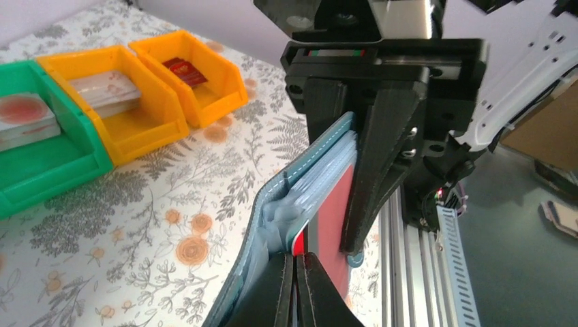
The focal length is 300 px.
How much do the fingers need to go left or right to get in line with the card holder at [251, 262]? Left: 1.2 centimetres
